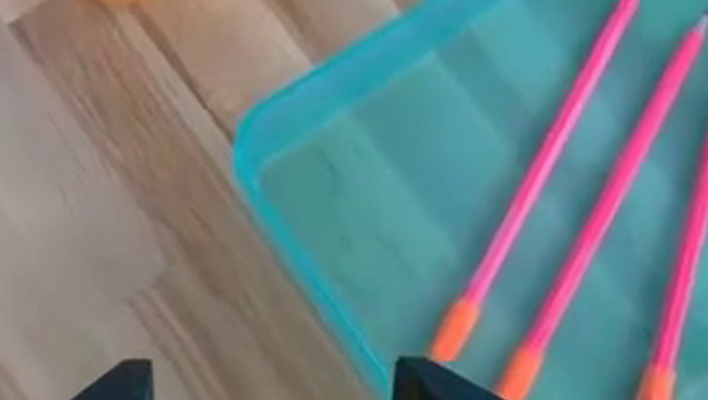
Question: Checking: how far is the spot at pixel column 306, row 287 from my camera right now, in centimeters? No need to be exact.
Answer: Approximately 31 cm.

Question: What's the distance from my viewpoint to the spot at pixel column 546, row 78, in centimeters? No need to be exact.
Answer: Approximately 35 cm.

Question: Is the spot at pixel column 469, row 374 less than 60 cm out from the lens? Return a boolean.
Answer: True

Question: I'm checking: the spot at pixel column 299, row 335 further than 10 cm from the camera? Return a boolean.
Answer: True

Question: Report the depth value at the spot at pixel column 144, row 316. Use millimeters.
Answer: Approximately 296 mm.

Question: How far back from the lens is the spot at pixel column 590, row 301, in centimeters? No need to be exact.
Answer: Approximately 33 cm.

